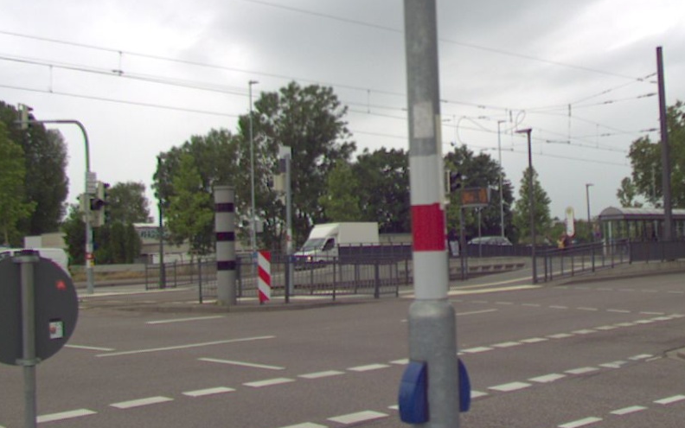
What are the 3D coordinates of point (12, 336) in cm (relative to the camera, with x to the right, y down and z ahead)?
(-541, 197, 1473)

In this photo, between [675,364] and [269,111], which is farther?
[269,111]

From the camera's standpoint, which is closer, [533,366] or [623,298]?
[533,366]

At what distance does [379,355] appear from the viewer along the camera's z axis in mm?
11229

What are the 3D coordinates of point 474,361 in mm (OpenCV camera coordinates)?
(1633, 1757, 10469)

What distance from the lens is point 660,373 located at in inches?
369

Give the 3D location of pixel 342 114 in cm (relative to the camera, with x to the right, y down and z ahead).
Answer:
(19, -874, 7817)

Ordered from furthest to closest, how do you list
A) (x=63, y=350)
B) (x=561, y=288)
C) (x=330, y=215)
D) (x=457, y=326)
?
(x=330, y=215) > (x=561, y=288) > (x=457, y=326) > (x=63, y=350)

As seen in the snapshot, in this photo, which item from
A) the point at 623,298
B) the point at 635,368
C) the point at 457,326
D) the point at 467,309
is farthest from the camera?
the point at 623,298

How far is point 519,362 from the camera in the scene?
10247 mm

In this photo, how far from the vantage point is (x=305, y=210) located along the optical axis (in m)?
75.1

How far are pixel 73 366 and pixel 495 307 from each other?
1031 cm

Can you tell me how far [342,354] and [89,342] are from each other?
4.15 meters

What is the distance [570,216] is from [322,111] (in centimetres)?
3062

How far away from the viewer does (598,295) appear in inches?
878

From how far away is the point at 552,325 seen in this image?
1486 cm

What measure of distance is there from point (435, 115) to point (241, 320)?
27238 millimetres

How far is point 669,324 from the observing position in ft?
47.6

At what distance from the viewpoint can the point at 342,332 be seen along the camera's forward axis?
47.5ft

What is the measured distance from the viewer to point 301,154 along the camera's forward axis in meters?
76.8

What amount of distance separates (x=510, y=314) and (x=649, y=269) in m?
16.2

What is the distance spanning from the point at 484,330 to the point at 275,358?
4.25 meters

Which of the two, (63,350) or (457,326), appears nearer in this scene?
(63,350)
